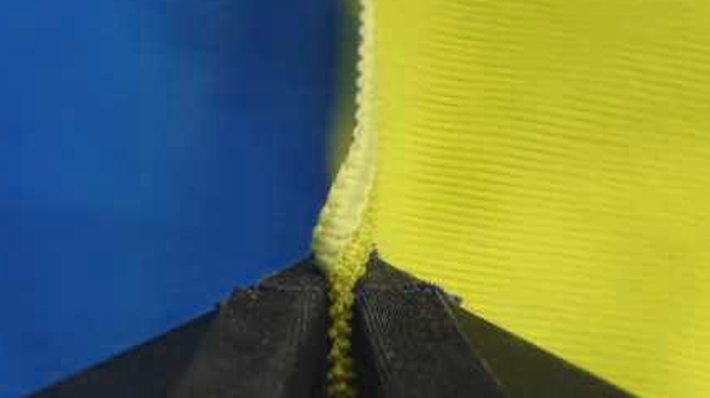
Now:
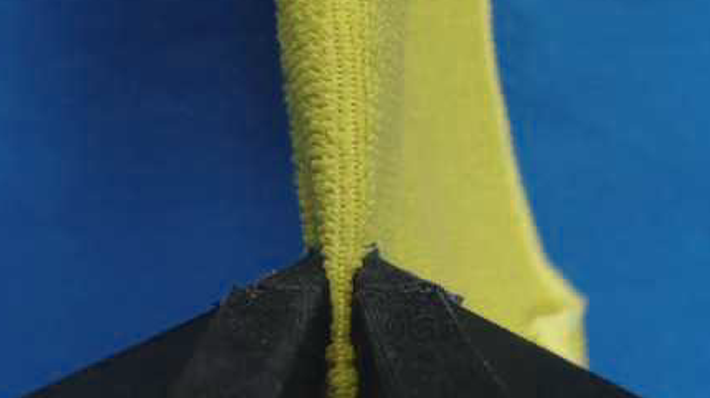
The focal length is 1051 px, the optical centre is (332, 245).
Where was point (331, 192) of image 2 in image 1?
moved
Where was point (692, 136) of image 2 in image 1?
out of view
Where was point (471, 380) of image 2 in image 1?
on the gripper
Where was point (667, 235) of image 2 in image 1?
out of view
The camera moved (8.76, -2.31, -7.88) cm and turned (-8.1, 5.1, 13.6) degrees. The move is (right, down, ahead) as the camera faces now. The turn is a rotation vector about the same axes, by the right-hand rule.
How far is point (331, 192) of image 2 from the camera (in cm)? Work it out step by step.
In image 1: it moved, so can't triangulate
Depth by eye ≈ 14.0 cm
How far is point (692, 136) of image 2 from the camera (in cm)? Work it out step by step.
In image 1: out of view, so can't triangulate
Depth by eye ≈ 23.5 cm
